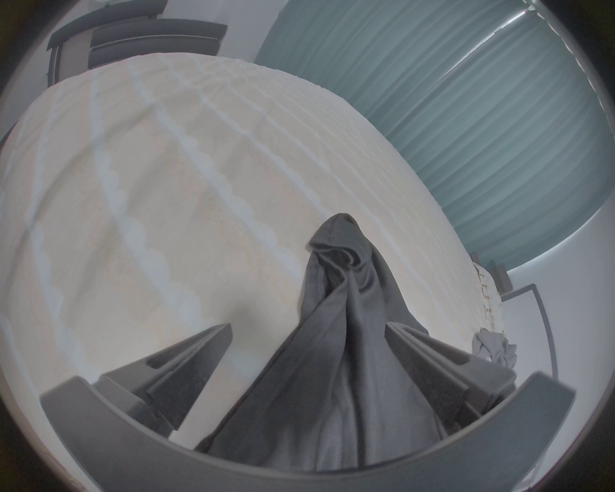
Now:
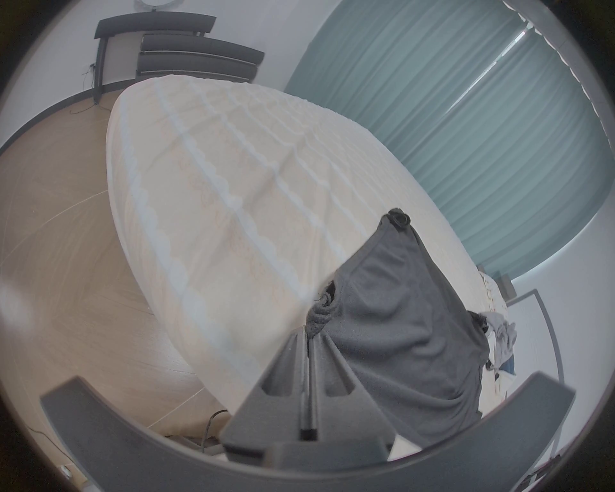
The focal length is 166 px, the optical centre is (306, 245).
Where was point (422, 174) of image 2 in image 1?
[412, 150]
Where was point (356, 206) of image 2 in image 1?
[194, 235]
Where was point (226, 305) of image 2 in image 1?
out of view
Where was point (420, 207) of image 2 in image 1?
[404, 194]
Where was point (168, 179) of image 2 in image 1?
out of view
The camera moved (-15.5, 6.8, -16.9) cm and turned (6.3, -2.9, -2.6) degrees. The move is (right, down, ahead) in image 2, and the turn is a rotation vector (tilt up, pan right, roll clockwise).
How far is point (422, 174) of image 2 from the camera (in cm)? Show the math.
In image 1: (412, 150)
Lens distortion: too large to triangulate
Depth by eye ≈ 123.6 cm
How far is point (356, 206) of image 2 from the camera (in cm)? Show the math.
In image 1: (194, 235)
Lens distortion: too large to triangulate
Depth by eye ≈ 27.1 cm
